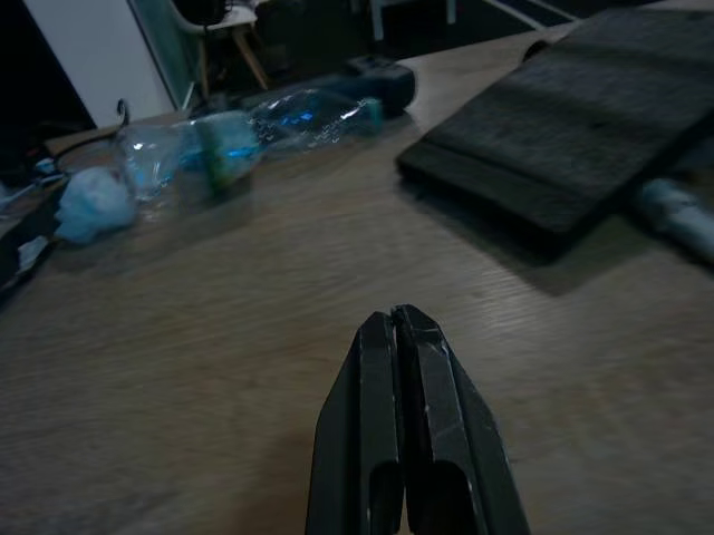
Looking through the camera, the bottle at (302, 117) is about 14.3 in away.
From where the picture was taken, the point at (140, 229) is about 13.2 in away.
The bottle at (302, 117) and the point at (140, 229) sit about 5.9 in from each other.
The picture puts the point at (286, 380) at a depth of 8.4 in.
